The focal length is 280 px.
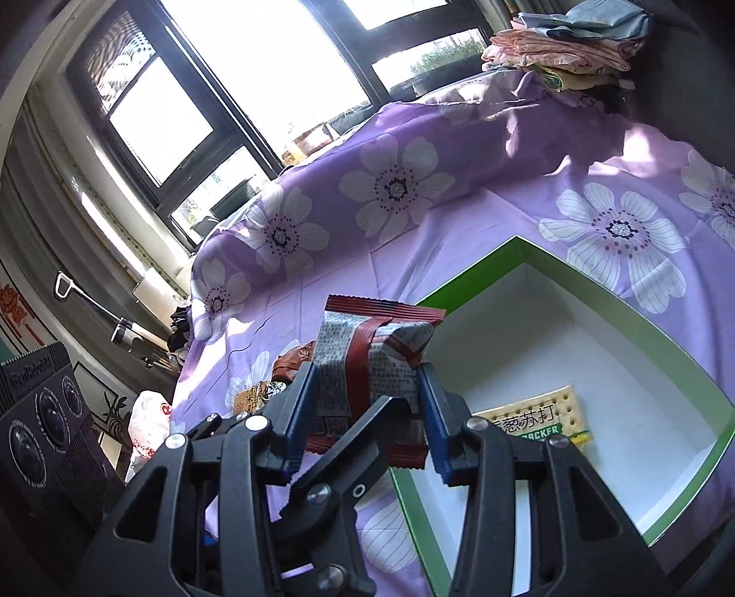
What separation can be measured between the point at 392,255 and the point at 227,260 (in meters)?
0.475

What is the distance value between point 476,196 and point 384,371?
0.441 meters

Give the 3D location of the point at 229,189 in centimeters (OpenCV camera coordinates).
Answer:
(-69.3, -54.3, 120.4)

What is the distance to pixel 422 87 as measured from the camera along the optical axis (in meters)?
1.013

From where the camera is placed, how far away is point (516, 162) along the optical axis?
0.424 meters

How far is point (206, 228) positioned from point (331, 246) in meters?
1.079

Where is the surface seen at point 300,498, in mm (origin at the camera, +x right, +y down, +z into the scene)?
(-20, 57, 65)

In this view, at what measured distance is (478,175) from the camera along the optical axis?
0.467 m

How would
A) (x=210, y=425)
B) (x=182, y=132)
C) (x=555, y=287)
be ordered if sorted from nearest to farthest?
(x=210, y=425) < (x=555, y=287) < (x=182, y=132)

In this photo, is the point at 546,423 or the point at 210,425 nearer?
the point at 210,425

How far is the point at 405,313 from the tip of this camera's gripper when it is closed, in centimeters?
3.4

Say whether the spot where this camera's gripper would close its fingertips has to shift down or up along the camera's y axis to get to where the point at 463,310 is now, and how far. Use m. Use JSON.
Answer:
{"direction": "up", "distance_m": 0.025}

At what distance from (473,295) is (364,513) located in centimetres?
23.4

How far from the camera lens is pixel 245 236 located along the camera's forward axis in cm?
62.2

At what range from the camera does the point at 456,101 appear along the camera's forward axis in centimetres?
44.6

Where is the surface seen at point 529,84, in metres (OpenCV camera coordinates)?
(0.331, -0.444, 0.382)

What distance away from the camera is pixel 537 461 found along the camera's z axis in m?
0.060

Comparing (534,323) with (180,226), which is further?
(180,226)

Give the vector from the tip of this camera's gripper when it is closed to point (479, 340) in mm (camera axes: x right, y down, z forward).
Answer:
(110, 5, 140)

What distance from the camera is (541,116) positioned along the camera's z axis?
1.280 feet

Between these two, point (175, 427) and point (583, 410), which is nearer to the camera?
point (583, 410)

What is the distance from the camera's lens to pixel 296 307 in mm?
534

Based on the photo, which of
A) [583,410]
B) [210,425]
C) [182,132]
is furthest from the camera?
[182,132]

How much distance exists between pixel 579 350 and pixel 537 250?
100mm

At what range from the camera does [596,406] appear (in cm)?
15.7

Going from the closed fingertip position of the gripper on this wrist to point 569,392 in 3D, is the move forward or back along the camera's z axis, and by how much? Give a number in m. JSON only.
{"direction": "forward", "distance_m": 0.040}

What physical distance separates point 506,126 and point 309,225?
0.479 meters
